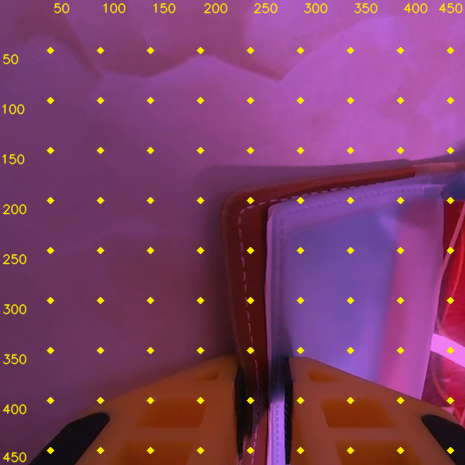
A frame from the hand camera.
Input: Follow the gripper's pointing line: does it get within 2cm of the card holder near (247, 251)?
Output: nope
